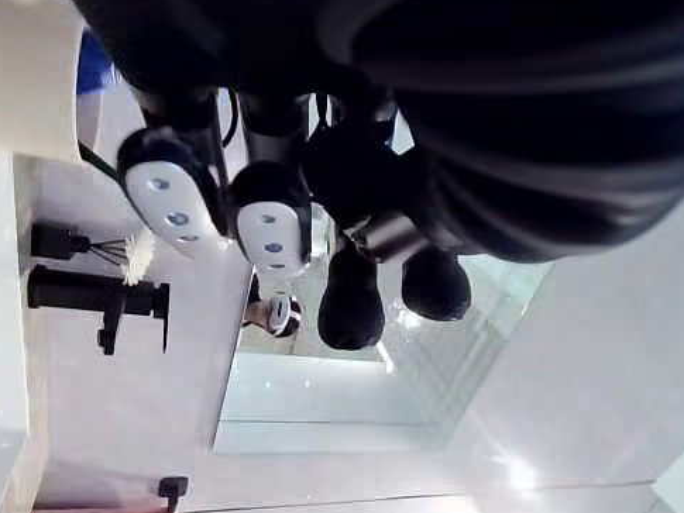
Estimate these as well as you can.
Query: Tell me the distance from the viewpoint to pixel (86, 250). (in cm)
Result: 58
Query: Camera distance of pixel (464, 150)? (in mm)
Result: 64
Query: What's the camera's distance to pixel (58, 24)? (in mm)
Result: 211
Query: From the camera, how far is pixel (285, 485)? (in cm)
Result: 99
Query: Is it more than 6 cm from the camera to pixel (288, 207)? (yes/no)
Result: Yes.
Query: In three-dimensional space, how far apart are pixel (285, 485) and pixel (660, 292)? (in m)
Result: 1.04
